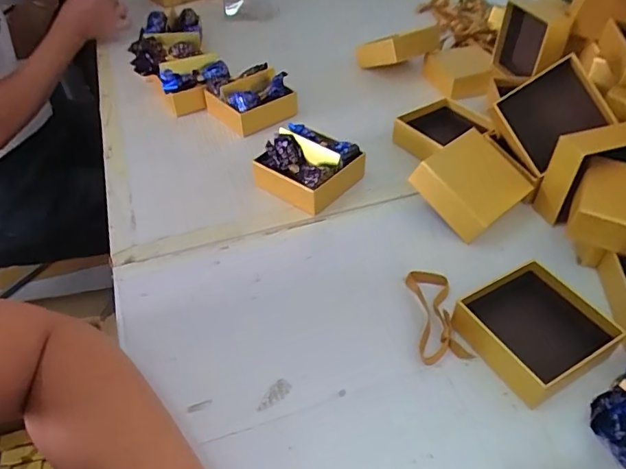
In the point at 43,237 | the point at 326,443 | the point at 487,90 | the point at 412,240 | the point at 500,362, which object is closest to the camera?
the point at 326,443

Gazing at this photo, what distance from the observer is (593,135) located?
454 mm

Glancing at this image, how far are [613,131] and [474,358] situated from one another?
260mm

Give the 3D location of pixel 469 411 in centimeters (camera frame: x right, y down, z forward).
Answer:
(11.2, 12.7, 35.2)

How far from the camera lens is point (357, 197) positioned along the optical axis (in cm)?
52.3

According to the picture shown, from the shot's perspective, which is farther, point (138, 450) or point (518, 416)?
point (518, 416)

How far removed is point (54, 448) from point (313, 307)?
21.3 cm

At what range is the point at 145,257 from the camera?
1.524 ft

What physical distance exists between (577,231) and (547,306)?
0.231 feet

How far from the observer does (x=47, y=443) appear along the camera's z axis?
29.5 centimetres

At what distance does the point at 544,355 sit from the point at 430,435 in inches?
5.33

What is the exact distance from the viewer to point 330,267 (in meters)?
0.453

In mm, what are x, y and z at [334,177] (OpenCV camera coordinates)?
(22, -57, 495)

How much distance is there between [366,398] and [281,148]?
26.7cm

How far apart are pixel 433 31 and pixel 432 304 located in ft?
1.504

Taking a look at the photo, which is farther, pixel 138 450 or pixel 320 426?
pixel 320 426

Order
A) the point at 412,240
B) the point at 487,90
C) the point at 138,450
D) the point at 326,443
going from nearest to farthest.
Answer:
the point at 138,450, the point at 326,443, the point at 412,240, the point at 487,90

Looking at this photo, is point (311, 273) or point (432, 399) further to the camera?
point (311, 273)

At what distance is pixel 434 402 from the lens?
0.358 meters

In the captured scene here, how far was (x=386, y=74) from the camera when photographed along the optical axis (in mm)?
711

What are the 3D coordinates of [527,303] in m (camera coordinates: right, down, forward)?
(0.183, 0.059, 0.418)

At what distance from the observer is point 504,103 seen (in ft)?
1.567

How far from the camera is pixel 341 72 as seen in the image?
702mm
